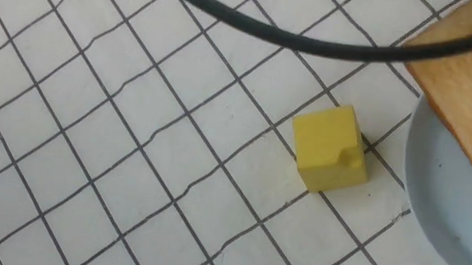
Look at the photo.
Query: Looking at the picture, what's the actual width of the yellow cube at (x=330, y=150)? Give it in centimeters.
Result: 3.7
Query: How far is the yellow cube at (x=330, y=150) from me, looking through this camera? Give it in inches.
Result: 16.4
